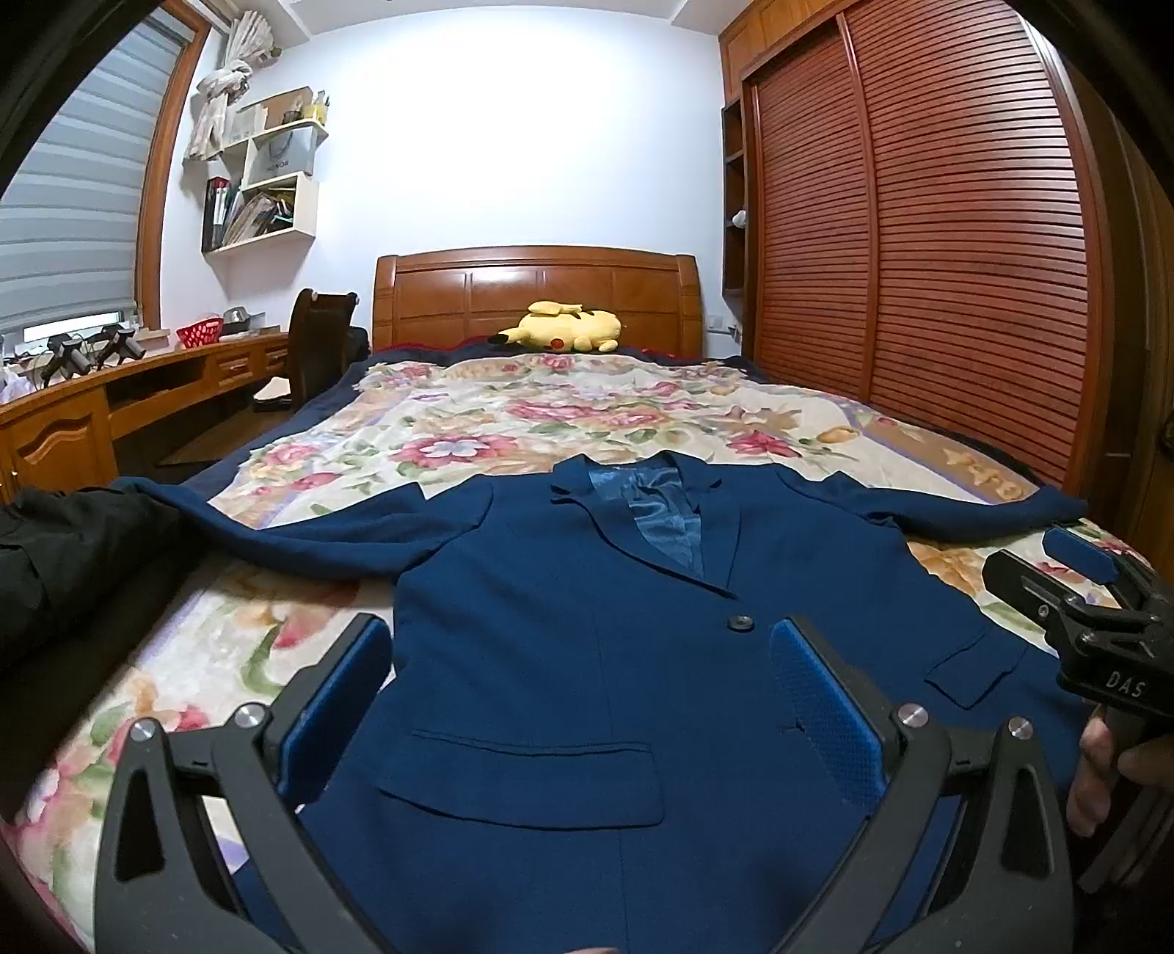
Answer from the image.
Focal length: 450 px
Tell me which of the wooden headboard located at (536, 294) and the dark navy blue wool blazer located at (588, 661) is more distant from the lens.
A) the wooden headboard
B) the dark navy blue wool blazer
A)
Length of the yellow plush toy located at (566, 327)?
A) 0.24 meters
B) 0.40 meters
B)
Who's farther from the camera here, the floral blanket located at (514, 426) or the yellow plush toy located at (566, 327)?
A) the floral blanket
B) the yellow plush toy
B)
